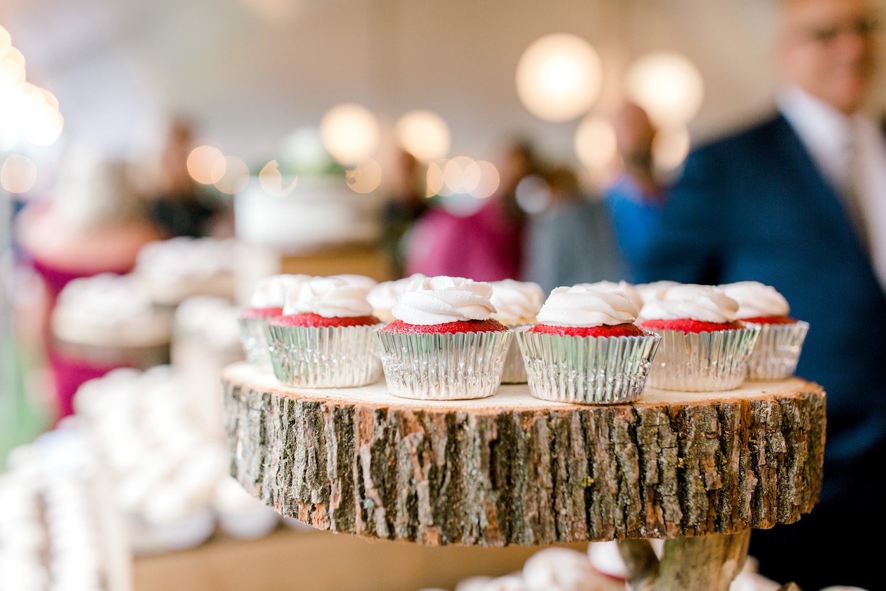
Q: If I drew a straight line from the pleated foil wrapper located at <588, 367> to the white icing peak located at <444, 301>, how long would it be? I need it in cm.
A: 8.2 cm.
Q: How far do you reckon the white frosting swirl located at <586, 307> is from the point at <472, 445>? I need it in cm.
A: 9.2 cm.
Q: Compute the depth of the pleated foil wrapper located at <588, 367> in camera coordinates. I need it in cm.
A: 47.3 cm.
